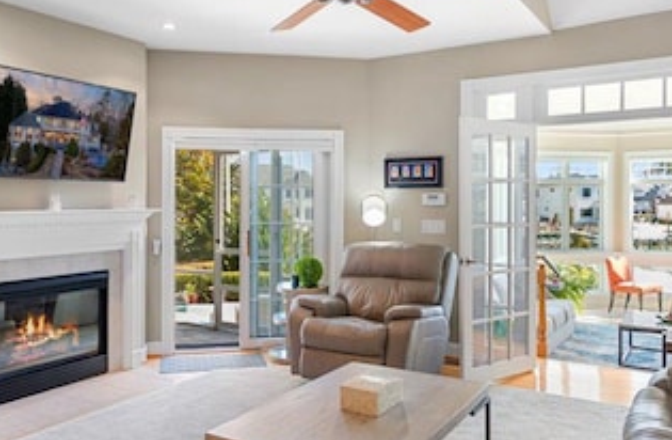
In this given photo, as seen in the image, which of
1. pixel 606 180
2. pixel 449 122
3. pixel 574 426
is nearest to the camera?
pixel 574 426

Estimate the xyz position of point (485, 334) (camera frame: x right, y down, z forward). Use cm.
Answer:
(113, 87, 492)

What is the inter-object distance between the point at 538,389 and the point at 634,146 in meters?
5.21

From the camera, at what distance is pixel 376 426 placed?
98.9 inches

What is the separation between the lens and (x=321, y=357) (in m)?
4.47

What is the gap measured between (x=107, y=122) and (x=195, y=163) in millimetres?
2621

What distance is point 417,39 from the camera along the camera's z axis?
509 centimetres

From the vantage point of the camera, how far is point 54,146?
420cm

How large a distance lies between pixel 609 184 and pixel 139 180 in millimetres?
6487

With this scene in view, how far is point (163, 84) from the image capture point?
17.2ft

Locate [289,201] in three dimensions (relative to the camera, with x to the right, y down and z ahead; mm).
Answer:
(-466, -182, 5774)

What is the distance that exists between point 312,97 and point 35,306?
2976 mm

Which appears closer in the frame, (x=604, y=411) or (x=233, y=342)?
(x=604, y=411)

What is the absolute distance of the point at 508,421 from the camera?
3.85 metres

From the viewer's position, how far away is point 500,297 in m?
5.04

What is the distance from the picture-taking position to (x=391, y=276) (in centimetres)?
502

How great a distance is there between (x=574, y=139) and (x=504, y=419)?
5.69 metres

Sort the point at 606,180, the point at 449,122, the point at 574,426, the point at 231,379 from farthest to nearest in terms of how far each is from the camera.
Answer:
the point at 606,180
the point at 449,122
the point at 231,379
the point at 574,426

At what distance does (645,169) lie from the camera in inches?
337

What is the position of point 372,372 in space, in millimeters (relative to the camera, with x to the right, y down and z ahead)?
(166, 750, 3111)

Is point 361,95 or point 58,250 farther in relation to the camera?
point 361,95

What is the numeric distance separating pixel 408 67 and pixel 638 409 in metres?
3.63
